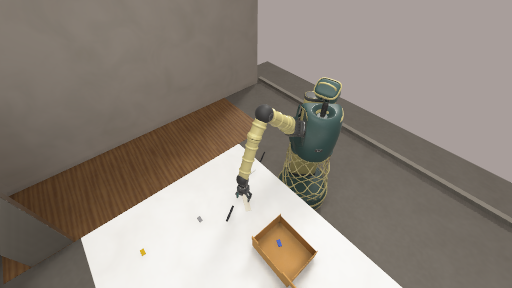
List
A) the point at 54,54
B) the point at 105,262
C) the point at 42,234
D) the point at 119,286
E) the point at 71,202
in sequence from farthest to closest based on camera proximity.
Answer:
1. the point at 71,202
2. the point at 54,54
3. the point at 42,234
4. the point at 105,262
5. the point at 119,286

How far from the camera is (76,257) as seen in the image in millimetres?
2065

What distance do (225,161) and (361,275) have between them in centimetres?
129.5

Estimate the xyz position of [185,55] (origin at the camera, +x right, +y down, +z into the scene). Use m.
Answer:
(-0.981, -1.232, 3.005)

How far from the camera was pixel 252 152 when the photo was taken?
135.7cm

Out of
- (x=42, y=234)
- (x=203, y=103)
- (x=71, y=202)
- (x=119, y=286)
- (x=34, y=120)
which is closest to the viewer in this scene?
(x=119, y=286)

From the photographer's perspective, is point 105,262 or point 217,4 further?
point 217,4

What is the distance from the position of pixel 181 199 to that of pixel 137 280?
56.4 centimetres

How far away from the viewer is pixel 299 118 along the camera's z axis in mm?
1992

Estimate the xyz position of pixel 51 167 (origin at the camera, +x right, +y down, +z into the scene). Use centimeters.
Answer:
(-251.5, 28.9, 265.5)

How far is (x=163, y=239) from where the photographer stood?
4.855 feet

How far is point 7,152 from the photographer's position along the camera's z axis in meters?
2.293

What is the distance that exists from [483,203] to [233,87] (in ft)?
12.188

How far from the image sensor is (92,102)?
2.565m

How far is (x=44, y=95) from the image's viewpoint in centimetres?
223.9

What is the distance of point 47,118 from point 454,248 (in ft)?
14.542

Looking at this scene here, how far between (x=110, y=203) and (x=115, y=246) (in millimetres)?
1233

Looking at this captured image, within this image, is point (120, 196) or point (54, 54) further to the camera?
point (120, 196)

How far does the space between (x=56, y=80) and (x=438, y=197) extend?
438.8 cm

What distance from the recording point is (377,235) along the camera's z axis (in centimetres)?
220.7

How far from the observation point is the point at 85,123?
2.638m

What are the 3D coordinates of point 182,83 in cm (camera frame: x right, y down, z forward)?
(-109.3, -89.9, 321.0)

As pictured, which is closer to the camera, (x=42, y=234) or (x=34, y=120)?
(x=42, y=234)
